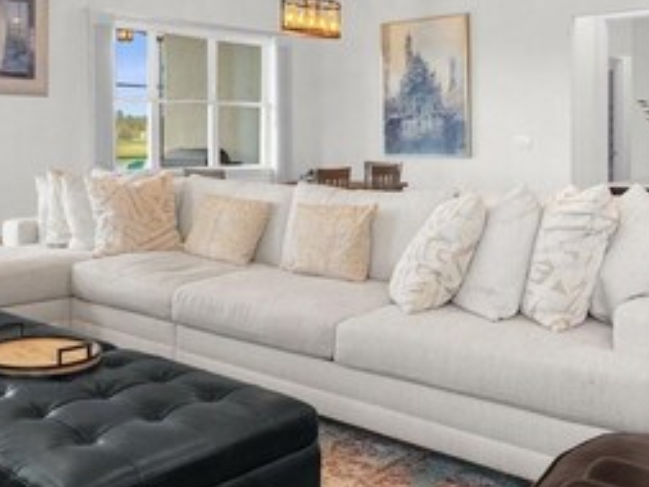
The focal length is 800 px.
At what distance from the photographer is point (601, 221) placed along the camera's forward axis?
123 inches

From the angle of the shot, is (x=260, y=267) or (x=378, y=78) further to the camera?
(x=378, y=78)

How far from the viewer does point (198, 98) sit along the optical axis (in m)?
7.84

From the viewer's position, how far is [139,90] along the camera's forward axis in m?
7.25

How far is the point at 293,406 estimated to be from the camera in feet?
7.76

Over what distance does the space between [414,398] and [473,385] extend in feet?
0.79

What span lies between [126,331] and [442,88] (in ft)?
16.6

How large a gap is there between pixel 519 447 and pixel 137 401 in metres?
1.28

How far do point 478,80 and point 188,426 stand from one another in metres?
6.35

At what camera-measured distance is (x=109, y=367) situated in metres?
2.56

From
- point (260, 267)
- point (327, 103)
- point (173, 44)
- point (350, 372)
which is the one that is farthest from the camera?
point (327, 103)

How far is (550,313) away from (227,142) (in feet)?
18.4

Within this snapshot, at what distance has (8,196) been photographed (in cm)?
597

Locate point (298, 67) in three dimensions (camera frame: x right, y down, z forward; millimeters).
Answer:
(-302, -1906, 8632)

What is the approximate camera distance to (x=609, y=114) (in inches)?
325

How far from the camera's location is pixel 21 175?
6.04 m

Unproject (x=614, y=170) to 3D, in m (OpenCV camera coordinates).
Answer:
(2.78, -0.77, 8.60)

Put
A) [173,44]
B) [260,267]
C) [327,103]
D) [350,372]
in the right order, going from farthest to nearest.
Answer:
[327,103] > [173,44] > [260,267] > [350,372]

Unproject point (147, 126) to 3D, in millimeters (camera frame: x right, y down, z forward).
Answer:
(-1684, -1102, 7379)

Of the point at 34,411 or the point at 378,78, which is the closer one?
the point at 34,411

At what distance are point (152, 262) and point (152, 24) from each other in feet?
12.2

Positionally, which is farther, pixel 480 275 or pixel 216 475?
pixel 480 275

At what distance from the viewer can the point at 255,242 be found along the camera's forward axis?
166 inches
